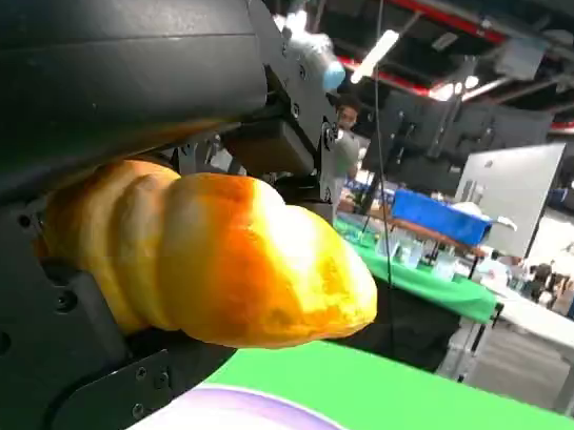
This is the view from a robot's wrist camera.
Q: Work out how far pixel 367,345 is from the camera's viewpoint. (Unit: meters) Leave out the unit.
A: 0.92
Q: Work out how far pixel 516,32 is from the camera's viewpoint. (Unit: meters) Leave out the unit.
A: 3.91
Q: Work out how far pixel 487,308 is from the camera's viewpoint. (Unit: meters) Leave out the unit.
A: 0.89
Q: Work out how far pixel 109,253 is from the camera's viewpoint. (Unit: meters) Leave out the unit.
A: 0.08
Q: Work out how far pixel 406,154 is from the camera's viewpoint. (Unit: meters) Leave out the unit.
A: 2.24
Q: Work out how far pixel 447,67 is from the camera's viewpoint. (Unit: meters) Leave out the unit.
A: 5.35
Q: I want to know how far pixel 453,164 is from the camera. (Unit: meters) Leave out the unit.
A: 2.12
